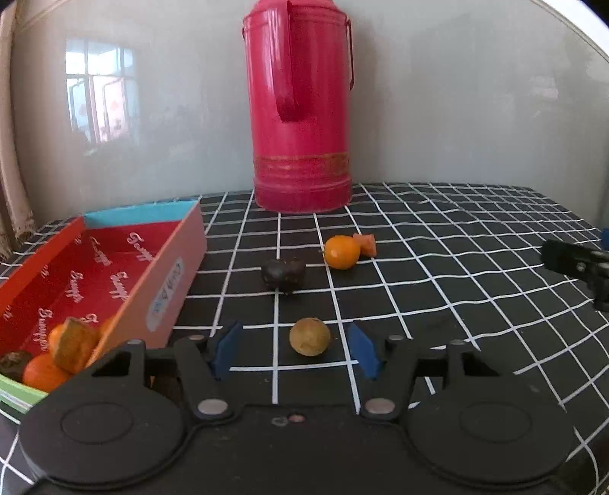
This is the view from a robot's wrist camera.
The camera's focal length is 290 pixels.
1. 1.1 cm of clearance, enough for the brownish fruit at pixel x=309, y=336?
Nope.
2. Which is closer: the colourful box, the brownish fruit at pixel x=309, y=336? Answer in a sentence.
The brownish fruit is closest.
3. So how far away from us is the smaller orange at pixel x=341, y=249 in this picture? Answer in a sentence.
The smaller orange at pixel x=341, y=249 sits about 24.4 cm away.
4. To pick up the smaller orange at pixel x=341, y=249, how wide is it across? Tell me briefly.
3.1 cm or so.
